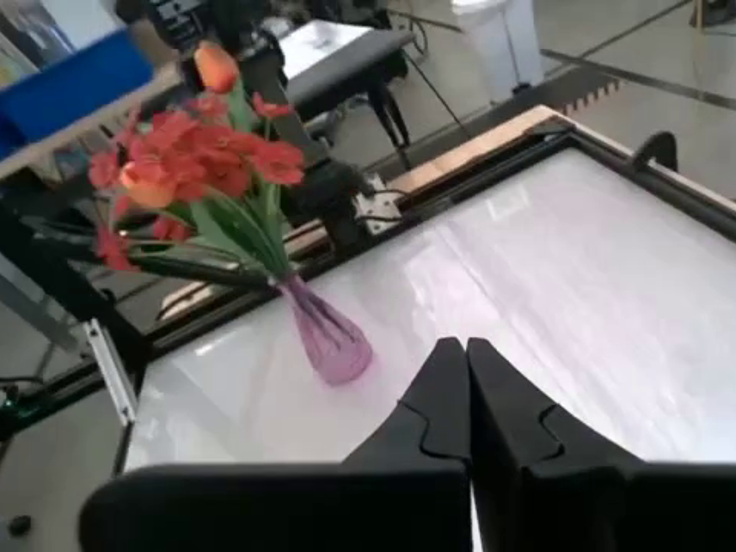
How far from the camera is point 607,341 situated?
45.5 centimetres

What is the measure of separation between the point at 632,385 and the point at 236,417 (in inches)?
17.19

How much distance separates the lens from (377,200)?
0.824 metres

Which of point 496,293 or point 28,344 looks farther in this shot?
point 28,344

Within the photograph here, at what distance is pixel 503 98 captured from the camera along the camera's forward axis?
3.070 m

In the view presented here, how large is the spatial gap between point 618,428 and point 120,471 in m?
0.566

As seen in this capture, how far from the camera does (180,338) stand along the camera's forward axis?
2.577 feet

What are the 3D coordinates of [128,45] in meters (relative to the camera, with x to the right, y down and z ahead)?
(-0.941, -0.912, 2.048)

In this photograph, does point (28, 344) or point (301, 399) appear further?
point (28, 344)

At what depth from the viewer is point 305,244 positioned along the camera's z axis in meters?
0.824

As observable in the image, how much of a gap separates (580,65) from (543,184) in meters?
2.829

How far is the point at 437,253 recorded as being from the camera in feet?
2.229

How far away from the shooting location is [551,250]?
58.5 centimetres

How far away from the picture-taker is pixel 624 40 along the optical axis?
3.046 m

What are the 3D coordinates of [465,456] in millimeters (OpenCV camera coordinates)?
(12, 23, 62)

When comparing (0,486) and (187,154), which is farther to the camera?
(0,486)

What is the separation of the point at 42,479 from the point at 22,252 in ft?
6.074
